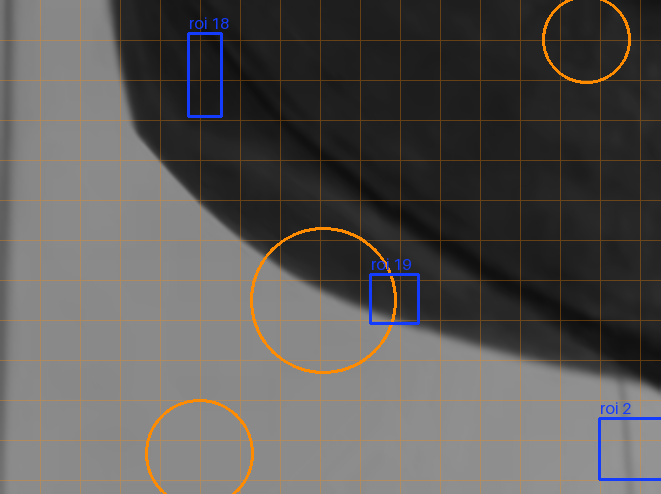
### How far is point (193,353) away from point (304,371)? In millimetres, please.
51

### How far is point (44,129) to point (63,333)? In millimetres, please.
66

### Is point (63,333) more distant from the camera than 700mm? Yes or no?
No.

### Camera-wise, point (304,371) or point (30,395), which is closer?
point (30,395)

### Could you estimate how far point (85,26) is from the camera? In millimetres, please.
375

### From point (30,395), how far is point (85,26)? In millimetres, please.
126

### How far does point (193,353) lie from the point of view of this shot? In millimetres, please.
387

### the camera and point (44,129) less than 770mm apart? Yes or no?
Yes.

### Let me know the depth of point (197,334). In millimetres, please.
390

